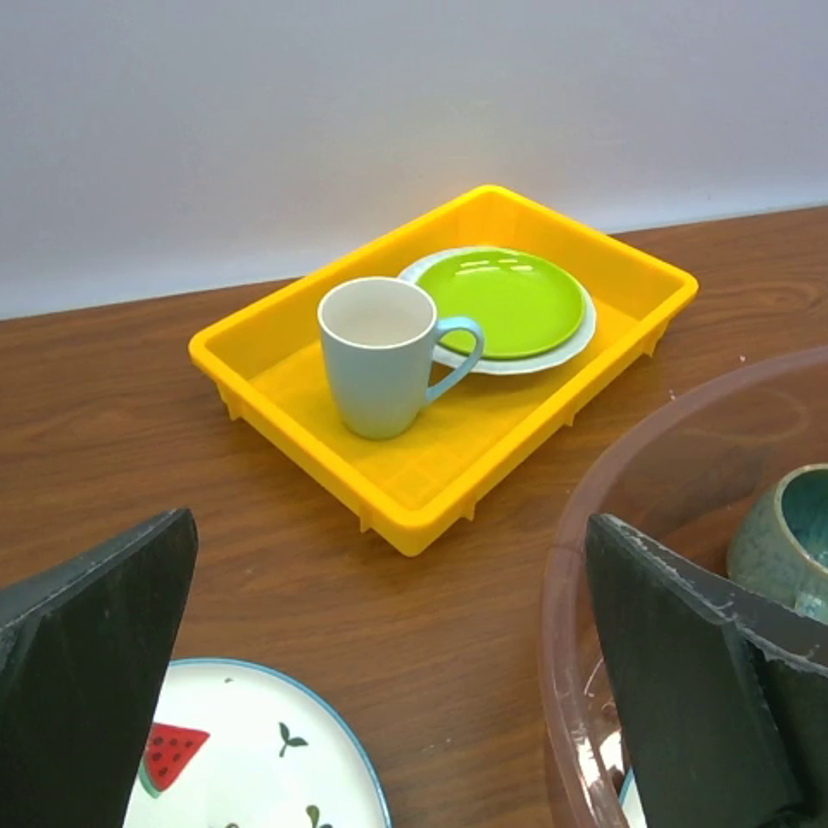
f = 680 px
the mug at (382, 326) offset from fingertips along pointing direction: 31 centimeters.
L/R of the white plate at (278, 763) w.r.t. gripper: Left.
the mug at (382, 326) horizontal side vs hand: Left.
